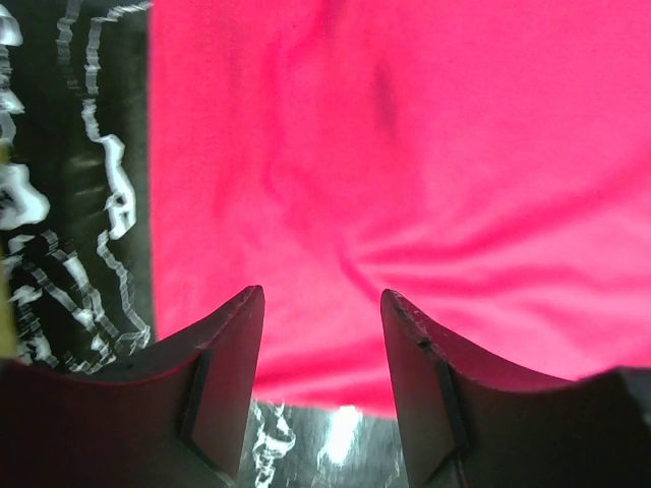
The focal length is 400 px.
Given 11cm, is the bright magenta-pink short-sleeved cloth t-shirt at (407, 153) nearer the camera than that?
no
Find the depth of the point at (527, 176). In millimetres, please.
I'd estimate 182mm.
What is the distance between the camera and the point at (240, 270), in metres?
Around 0.210m.
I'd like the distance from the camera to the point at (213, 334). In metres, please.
0.096m, roughly.
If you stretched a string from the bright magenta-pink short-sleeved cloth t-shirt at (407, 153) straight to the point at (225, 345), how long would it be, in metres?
Roughly 0.122m.
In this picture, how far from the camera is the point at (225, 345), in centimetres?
Its depth is about 9.7cm.
